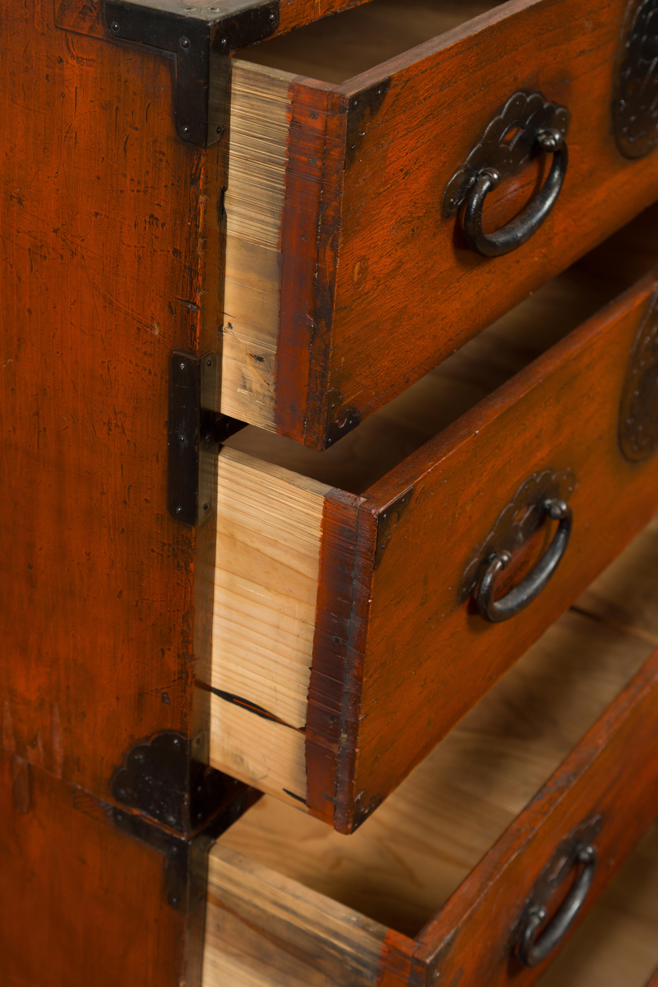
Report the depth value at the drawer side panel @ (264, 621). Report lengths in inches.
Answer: 40.7 inches.
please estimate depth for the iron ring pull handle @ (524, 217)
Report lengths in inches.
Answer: 41.8 inches.
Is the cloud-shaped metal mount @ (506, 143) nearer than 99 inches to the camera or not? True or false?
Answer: True.
